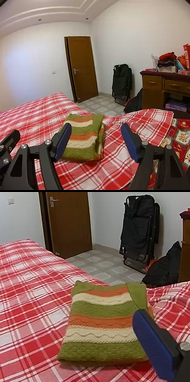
estimated depth of the point at (94, 264) (meters) ... 2.39
farther item, the point at (179, 205) vs the folded knit sweater at (104, 322) ... point at (179, 205)
z offset the point at (82, 211) from the point at (144, 203) (meters) ... 0.84
the point at (66, 220) distance from lens (meters) ... 2.43
real distance the folded knit sweater at (104, 322) to the point at (32, 376) (meters) ... 0.20
the point at (32, 376) compared to the point at (160, 368), nearer ... point at (160, 368)
